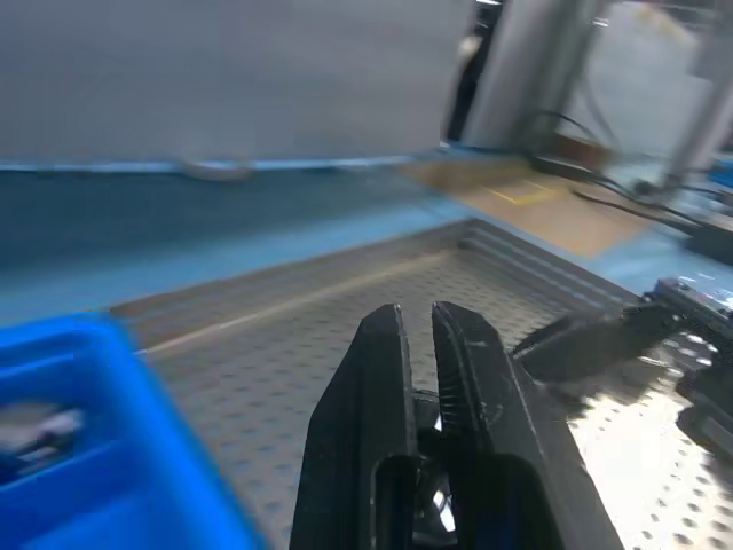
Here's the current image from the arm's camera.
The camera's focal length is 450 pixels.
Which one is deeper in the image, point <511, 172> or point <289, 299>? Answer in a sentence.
For point <289, 299> versus point <511, 172>, the deeper object is point <511, 172>.
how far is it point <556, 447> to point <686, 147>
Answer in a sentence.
Between point <556, 447> and point <686, 147>, the distance is 98.0 cm.
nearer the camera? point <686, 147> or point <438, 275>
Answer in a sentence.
Of point <686, 147> and point <438, 275>, nearest the camera position is point <438, 275>.
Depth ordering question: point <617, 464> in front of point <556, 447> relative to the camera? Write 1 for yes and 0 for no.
0
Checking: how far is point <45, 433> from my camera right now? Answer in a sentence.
The camera sees point <45, 433> at a depth of 19.6 cm.
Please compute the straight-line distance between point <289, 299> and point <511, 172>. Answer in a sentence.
Point <289, 299> and point <511, 172> are 68.0 cm apart.
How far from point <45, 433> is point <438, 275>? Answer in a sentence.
A straight line from point <438, 275> to point <45, 433> would be 35.8 cm long.
